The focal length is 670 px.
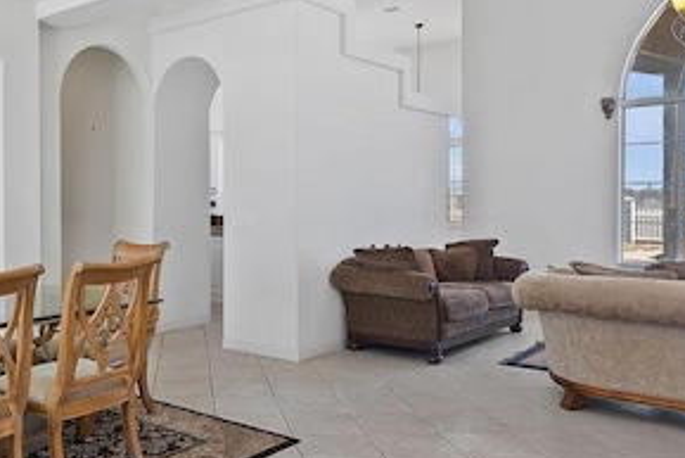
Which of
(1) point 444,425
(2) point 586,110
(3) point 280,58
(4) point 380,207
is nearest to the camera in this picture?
(1) point 444,425

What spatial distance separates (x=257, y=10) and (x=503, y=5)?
11.4ft

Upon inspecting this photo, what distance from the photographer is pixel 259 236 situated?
5272mm

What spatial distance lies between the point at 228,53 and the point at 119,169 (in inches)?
70.7

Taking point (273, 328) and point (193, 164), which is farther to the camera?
point (193, 164)

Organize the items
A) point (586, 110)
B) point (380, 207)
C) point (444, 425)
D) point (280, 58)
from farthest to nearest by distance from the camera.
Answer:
point (586, 110), point (380, 207), point (280, 58), point (444, 425)

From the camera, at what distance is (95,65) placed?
6.19 metres

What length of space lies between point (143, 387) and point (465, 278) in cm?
336

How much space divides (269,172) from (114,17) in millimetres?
2001

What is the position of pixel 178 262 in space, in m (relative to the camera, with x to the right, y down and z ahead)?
(-1.59, 0.31, 6.18)

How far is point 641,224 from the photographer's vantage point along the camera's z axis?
7.11 metres

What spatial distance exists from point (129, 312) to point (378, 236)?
11.2 feet

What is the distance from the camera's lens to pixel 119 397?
2.89 m

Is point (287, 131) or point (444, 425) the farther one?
point (287, 131)

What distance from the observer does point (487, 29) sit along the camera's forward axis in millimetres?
7684

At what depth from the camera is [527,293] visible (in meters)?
4.20

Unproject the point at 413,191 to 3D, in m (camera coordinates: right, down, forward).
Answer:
(0.61, -0.37, 6.60)

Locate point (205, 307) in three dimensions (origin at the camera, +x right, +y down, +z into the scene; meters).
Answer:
(-1.40, 0.77, 6.47)

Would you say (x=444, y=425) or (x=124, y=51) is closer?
(x=444, y=425)

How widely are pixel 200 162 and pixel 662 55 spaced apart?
14.8 ft

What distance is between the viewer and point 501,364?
5254 millimetres

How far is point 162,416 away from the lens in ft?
12.2

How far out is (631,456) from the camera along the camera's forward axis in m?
3.53
